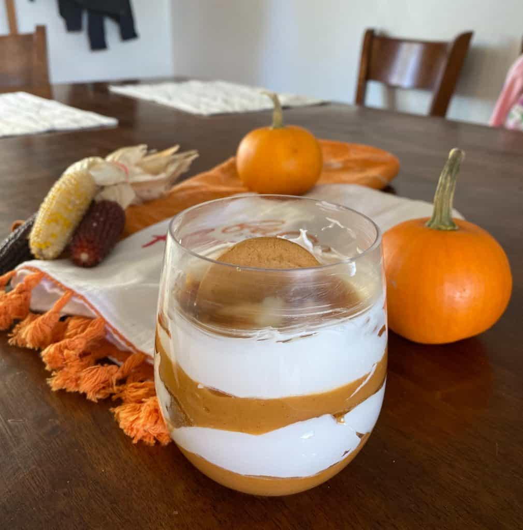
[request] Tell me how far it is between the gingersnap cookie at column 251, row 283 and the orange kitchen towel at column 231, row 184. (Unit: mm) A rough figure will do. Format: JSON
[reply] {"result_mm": 407}
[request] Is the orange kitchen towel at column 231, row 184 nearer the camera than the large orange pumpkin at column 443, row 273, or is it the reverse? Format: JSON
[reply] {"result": "large orange pumpkin"}
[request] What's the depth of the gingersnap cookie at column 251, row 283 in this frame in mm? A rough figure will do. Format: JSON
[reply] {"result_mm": 330}
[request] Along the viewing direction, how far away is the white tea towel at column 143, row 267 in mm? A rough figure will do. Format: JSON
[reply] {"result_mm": 524}
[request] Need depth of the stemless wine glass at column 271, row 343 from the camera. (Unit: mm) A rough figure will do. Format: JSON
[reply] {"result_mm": 334}
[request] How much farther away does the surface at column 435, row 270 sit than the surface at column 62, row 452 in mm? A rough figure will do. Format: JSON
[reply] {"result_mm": 74}
